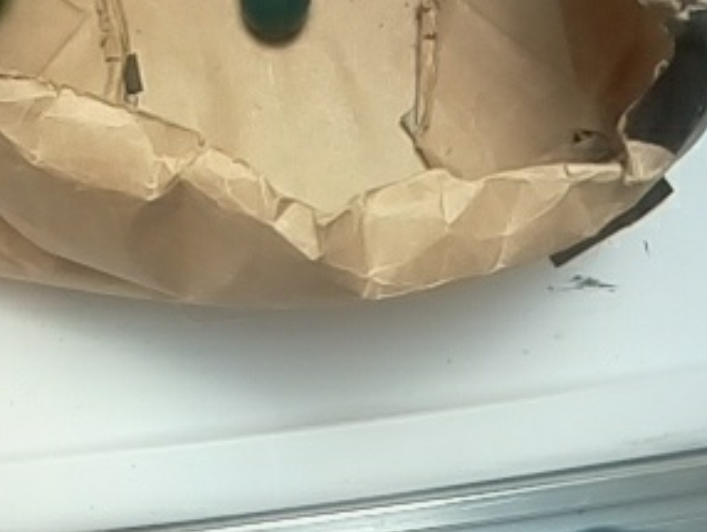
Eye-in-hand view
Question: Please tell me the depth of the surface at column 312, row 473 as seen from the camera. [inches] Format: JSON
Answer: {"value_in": 11.2}

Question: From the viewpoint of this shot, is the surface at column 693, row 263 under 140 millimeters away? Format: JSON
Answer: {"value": false}

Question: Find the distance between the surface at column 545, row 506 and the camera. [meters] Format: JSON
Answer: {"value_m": 0.297}

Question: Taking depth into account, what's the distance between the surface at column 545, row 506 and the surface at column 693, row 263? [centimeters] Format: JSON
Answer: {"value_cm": 10.4}

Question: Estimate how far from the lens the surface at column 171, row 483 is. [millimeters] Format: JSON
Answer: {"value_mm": 275}

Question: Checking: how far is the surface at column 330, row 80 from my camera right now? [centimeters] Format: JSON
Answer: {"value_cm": 29.7}

